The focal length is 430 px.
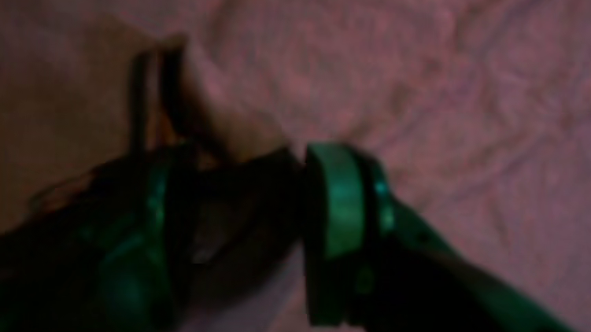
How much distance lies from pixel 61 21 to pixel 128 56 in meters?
0.018

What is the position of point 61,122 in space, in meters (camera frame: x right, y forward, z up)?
(-0.060, 0.107, 0.011)

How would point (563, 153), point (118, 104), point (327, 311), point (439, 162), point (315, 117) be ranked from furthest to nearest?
point (563, 153) > point (439, 162) > point (315, 117) > point (118, 104) > point (327, 311)

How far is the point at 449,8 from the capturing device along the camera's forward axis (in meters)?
0.181

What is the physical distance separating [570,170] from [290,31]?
0.180m

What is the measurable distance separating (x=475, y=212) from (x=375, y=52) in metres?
0.089

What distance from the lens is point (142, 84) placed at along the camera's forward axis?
11.8 centimetres

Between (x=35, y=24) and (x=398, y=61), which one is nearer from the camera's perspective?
(x=35, y=24)

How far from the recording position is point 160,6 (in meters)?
0.119

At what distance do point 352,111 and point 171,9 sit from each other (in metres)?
0.070

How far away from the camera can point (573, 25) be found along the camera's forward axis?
0.230 metres

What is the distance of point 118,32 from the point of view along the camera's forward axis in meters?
0.114

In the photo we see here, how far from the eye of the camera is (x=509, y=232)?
21.3 cm

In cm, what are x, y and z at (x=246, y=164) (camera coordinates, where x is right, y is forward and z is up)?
(-1.4, 12.3, 0.0)

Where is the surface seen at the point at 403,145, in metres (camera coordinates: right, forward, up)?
(0.041, 0.172, 0.008)

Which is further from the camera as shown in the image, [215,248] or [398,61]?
[398,61]

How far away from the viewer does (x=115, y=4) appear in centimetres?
11.3

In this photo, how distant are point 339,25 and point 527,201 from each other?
0.447 ft

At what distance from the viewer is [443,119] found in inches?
7.21

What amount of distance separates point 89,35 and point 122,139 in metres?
0.028

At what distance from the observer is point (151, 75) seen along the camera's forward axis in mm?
119

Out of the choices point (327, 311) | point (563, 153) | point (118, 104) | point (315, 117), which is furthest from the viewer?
point (563, 153)
